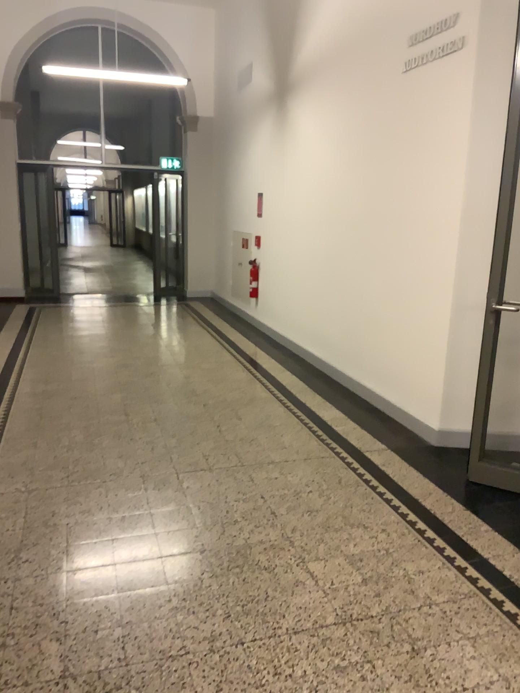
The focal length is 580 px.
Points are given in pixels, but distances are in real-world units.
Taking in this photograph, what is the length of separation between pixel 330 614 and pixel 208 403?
8.24 feet

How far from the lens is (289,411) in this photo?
4445 millimetres

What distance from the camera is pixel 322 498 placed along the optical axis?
3135 millimetres

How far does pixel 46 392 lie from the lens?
4.72 m

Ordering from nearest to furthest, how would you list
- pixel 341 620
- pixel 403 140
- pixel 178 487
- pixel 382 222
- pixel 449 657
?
pixel 449 657, pixel 341 620, pixel 178 487, pixel 403 140, pixel 382 222

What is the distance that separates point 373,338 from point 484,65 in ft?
6.88

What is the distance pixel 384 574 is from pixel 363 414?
205 cm

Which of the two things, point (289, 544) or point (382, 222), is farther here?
point (382, 222)

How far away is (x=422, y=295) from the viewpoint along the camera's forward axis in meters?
3.97

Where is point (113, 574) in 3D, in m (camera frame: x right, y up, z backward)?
(-0.61, -0.99, -2.43)

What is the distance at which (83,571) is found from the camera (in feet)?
8.00

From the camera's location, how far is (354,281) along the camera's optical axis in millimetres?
4965

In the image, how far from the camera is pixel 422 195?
3.95 metres

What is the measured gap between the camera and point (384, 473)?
3451 mm

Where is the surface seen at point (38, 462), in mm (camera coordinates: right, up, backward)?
(-1321, -742, -3457)

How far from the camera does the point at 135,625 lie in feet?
6.98

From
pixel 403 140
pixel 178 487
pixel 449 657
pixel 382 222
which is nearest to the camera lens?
pixel 449 657

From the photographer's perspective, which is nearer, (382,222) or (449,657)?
(449,657)

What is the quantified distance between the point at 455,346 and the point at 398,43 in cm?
223

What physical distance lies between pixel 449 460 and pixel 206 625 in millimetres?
2082

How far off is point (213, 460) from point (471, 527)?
4.96ft

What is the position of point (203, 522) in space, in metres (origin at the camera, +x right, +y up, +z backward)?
(-0.27, -0.90, -2.85)

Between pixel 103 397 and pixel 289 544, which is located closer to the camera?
pixel 289 544
